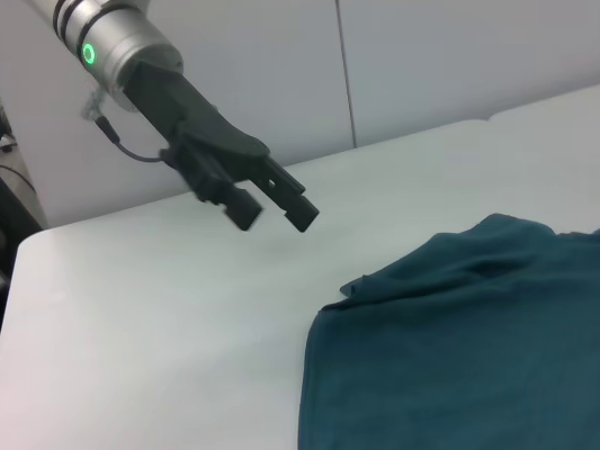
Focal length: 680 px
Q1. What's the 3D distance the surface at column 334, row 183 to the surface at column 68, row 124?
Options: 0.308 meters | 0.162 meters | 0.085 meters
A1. 0.308 meters

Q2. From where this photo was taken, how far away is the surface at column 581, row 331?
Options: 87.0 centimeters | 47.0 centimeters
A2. 47.0 centimeters

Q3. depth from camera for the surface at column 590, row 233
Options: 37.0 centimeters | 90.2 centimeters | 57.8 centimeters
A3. 57.8 centimeters

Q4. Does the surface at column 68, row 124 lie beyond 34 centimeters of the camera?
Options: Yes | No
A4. Yes

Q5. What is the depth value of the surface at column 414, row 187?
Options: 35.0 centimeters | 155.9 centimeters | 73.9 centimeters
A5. 73.9 centimeters

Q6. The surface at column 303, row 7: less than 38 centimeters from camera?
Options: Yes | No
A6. No

